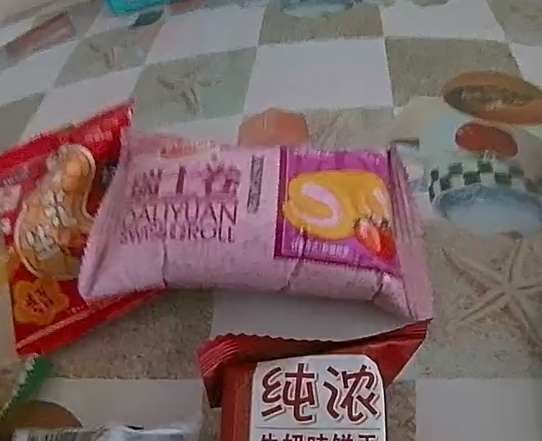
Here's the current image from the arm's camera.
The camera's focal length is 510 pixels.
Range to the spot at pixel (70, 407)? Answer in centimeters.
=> 15.5 centimeters
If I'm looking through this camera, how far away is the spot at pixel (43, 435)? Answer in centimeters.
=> 9.9 centimeters
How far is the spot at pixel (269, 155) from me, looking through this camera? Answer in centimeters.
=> 14.9 centimeters
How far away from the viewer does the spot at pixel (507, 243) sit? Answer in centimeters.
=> 16.3 centimeters
